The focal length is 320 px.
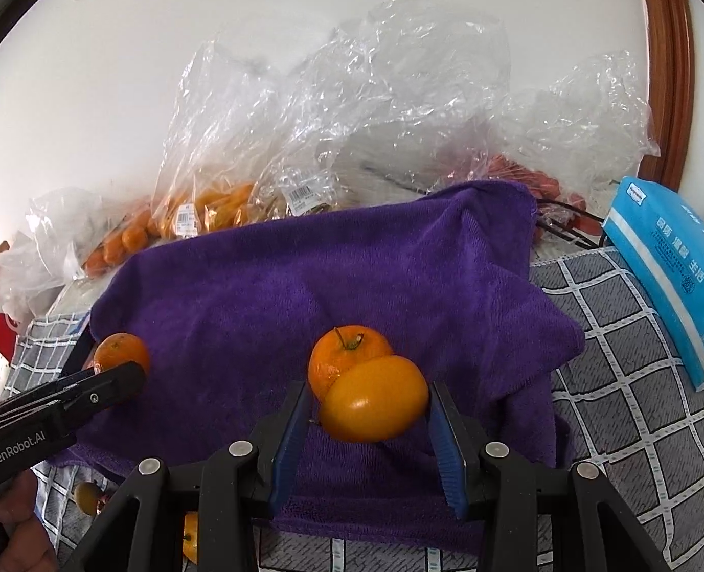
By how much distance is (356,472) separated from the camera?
0.405ft

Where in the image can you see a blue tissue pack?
[685,278]

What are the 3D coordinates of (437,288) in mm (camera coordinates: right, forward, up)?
(56, 200, -1)

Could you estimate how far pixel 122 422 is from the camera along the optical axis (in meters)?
0.162

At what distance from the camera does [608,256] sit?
179 millimetres

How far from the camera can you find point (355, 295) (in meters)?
0.211

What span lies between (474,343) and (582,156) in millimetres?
260

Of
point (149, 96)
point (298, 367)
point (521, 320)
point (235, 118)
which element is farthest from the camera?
point (149, 96)

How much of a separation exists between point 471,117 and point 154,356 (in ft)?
0.975

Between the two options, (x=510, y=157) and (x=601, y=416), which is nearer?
(x=601, y=416)

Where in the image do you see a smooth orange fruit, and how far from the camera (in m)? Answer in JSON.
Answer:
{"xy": [374, 398], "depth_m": 0.099}

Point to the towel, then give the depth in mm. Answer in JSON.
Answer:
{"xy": [312, 278], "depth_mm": 233}

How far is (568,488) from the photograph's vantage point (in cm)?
5.4

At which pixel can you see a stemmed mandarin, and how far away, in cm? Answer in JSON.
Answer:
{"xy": [340, 352], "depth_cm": 13.7}

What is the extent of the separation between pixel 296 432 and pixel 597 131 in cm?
37.0

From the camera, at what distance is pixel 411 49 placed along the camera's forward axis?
0.593ft

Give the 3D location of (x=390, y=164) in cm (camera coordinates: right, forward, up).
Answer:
(3.1, 25.1, 10.3)

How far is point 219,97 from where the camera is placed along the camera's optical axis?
0.903 feet

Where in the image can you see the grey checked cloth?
[670, 447]

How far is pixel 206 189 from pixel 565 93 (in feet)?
1.370

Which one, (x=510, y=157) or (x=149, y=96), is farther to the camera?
(x=149, y=96)

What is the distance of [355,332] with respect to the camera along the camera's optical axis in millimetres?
145
